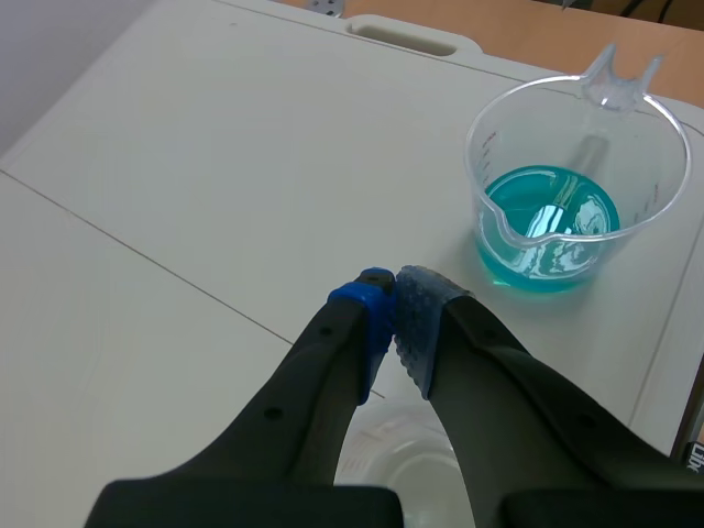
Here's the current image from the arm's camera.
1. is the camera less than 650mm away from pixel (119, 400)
yes
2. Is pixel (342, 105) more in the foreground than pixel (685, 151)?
no
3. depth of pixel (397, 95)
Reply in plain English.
The range from the camera to pixel (397, 95) is 336mm.
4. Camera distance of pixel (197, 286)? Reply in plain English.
From the lens, pixel (197, 286) is about 294mm away.
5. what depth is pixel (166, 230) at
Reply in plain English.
Relative to the camera, pixel (166, 230) sits at a depth of 318mm.
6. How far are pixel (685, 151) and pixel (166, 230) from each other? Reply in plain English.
The actual distance between pixel (685, 151) and pixel (166, 230) is close to 314mm.
